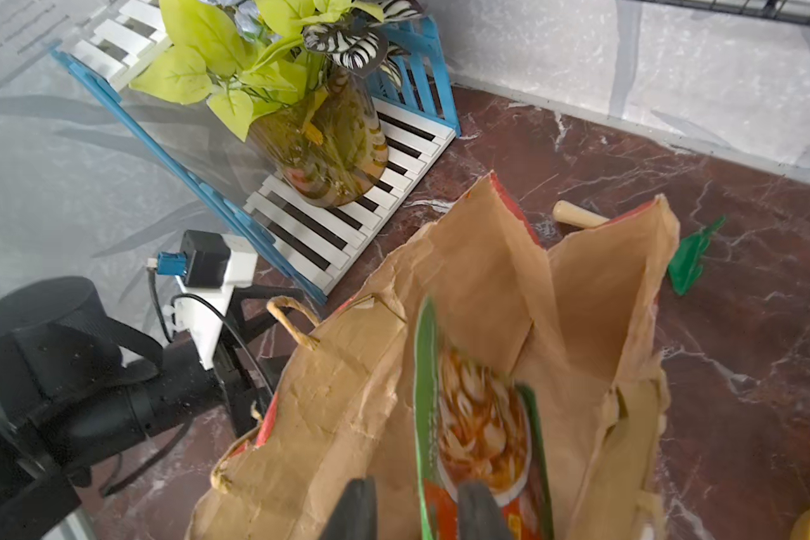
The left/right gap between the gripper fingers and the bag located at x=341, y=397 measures 1.7 inches left.
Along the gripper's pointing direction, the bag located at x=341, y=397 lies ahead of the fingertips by 4.7 inches.
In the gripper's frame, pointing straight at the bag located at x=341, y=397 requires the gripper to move down.
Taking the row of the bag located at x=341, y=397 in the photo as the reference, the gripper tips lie below it.
